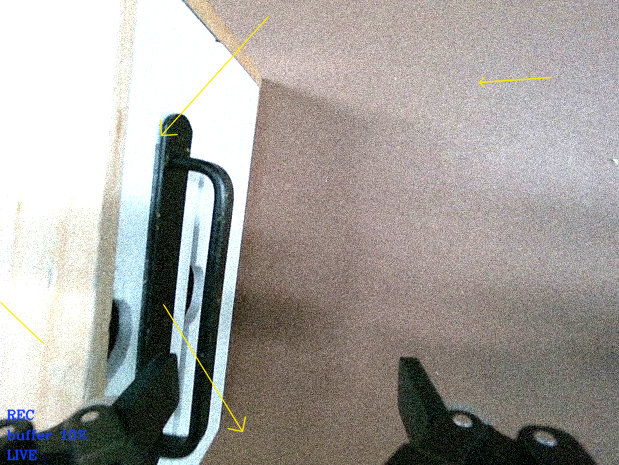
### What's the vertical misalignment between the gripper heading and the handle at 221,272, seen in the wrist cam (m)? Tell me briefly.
The handle at 221,272 is 0.039 meters up.

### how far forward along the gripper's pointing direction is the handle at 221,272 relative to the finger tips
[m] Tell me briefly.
Approx. 0.042 meters.

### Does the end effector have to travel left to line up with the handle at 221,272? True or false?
true

